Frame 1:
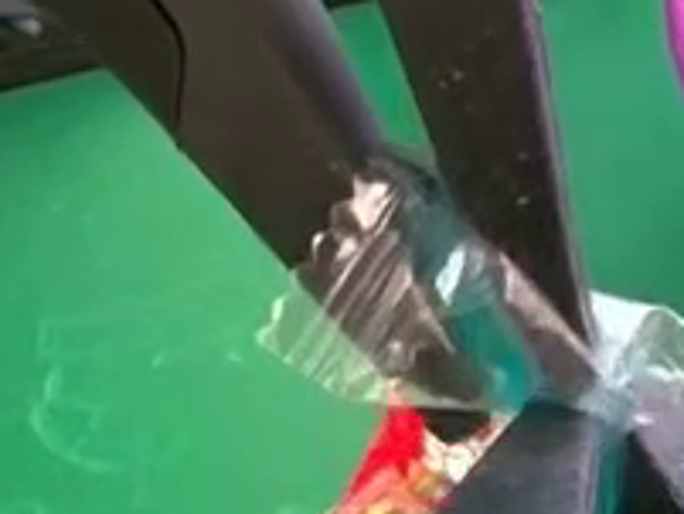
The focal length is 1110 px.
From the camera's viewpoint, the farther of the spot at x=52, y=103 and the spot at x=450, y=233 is the spot at x=52, y=103.
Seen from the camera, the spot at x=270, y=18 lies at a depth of 9.1 cm.
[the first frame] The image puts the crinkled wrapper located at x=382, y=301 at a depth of 9.3 cm.
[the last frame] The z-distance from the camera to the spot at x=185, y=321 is 39.2 cm.
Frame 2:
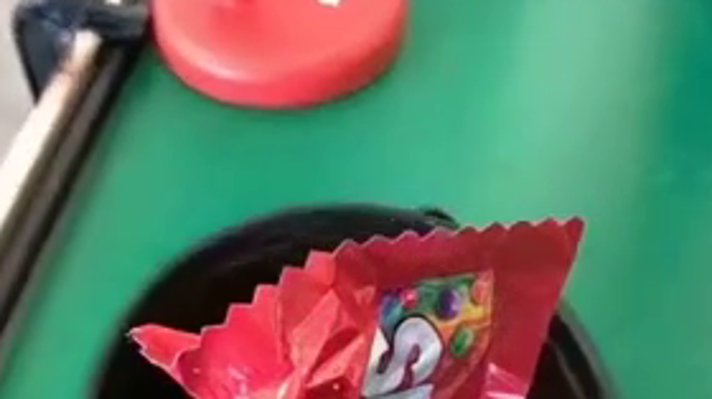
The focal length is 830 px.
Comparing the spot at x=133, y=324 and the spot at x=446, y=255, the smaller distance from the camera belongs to the spot at x=446, y=255.
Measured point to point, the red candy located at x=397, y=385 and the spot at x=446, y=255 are 1.9 cm apart.
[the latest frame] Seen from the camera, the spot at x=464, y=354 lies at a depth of 11.6 cm.
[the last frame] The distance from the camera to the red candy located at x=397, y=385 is 11.2 cm.
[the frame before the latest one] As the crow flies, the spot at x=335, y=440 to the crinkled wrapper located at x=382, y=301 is 26.6 cm.
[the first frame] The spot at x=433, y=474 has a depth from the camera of 32.5 cm.
